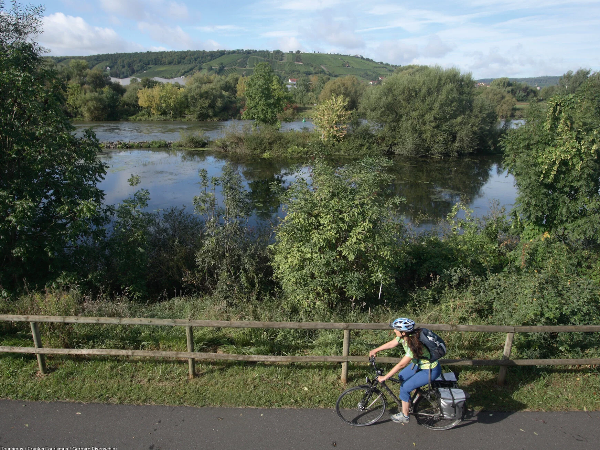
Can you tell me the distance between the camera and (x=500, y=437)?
15.7ft

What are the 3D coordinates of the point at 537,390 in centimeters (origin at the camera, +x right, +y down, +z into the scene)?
(325, 228, 563)

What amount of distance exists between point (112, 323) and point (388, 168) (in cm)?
3376

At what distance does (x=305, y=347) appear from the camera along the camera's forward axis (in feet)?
21.4

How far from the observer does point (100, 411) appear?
493 centimetres

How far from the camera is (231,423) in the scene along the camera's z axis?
4835 millimetres

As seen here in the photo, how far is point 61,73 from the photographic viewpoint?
11.6 metres

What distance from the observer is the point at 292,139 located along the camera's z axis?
42617 millimetres

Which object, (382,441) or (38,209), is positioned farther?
(38,209)

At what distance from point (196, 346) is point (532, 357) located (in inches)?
200

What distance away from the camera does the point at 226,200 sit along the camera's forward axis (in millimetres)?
11374

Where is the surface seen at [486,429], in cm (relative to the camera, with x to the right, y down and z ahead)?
(223, 246, 490)

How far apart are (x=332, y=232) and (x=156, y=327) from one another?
11.6ft

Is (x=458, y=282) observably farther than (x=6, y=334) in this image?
Yes

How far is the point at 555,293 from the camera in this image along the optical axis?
6.30 metres

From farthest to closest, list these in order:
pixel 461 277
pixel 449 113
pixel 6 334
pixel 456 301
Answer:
pixel 449 113 → pixel 461 277 → pixel 456 301 → pixel 6 334

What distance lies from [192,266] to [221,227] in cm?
186

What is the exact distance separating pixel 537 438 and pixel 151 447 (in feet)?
14.5

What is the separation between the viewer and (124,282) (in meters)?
10.3

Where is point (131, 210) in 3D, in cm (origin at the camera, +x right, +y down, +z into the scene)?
(-459, -39, 1081)

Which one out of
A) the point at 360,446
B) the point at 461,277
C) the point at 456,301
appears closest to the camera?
the point at 360,446

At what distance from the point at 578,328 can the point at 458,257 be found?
4.88 m

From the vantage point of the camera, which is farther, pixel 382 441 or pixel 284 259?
pixel 284 259
